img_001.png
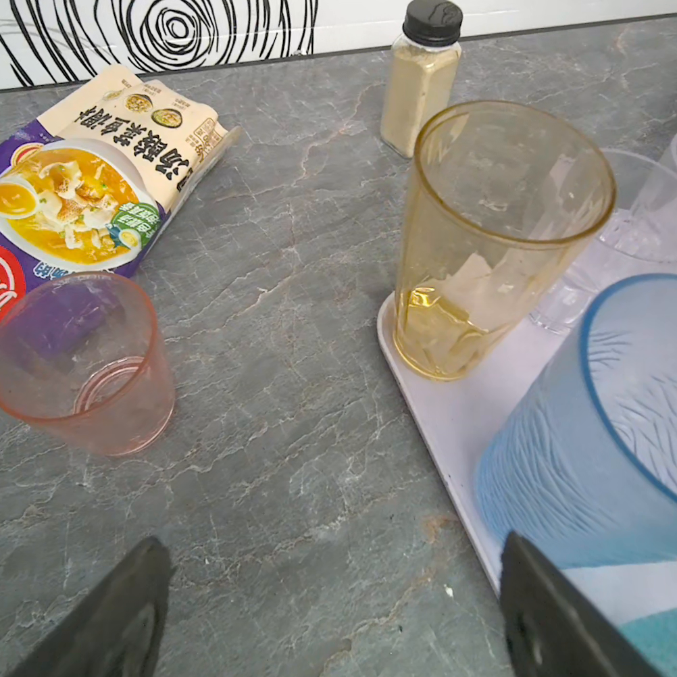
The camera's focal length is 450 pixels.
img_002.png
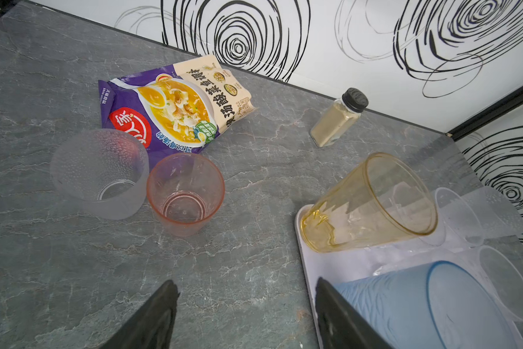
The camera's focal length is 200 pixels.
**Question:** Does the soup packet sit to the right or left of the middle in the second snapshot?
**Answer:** left

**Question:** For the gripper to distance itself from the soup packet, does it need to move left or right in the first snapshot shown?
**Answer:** right

